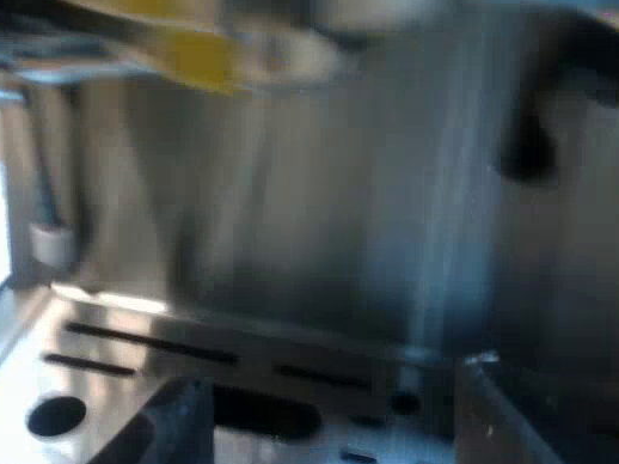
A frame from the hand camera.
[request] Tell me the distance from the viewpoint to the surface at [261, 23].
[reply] Roughly 12.0 centimeters
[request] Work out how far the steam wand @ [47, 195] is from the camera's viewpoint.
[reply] Roughly 25.6 centimeters
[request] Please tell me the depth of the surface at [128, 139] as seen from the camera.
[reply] Roughly 24.6 centimeters
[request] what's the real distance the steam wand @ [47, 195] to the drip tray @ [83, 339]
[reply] Roughly 5.3 centimeters
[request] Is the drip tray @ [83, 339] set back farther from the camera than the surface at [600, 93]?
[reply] Yes
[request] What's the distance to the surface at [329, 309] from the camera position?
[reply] Roughly 27.0 centimeters
